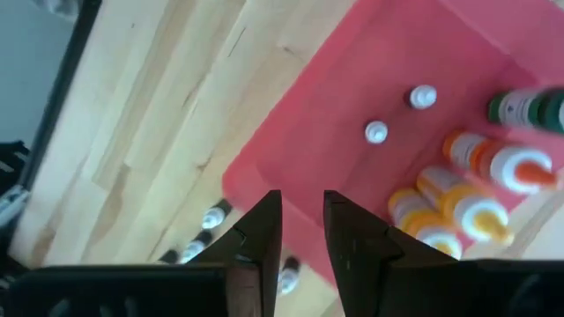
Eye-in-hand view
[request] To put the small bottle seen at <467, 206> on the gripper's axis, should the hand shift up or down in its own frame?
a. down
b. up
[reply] a. down
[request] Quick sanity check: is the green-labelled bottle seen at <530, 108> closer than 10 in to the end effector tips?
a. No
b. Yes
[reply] b. Yes
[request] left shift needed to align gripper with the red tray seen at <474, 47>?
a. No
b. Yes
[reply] a. No
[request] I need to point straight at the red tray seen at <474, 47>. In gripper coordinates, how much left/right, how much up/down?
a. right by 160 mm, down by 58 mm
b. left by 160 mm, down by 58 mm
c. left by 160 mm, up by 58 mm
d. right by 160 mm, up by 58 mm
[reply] d. right by 160 mm, up by 58 mm
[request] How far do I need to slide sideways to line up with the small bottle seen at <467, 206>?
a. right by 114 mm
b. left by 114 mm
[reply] a. right by 114 mm
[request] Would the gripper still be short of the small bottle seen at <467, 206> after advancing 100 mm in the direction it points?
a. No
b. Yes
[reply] a. No
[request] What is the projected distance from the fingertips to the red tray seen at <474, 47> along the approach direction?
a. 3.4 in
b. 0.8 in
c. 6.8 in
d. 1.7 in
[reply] c. 6.8 in
